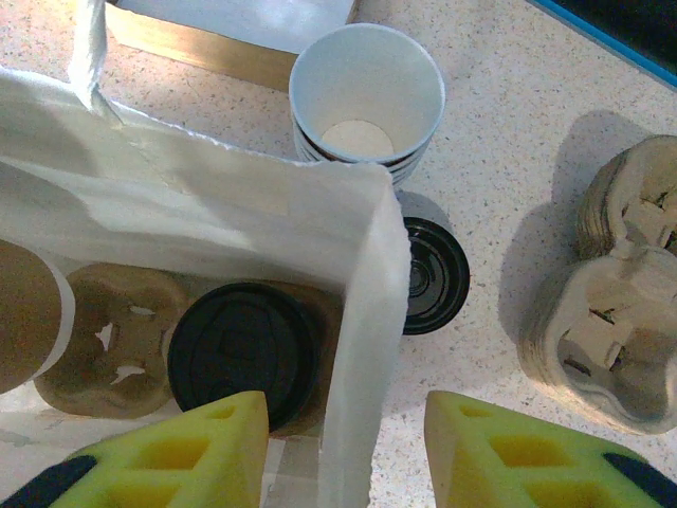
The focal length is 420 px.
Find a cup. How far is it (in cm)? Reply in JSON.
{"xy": [365, 85], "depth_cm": 28.0}
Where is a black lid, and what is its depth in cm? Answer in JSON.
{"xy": [440, 270], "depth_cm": 32.6}
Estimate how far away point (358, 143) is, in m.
0.32
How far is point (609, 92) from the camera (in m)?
0.41
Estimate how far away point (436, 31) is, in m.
0.41
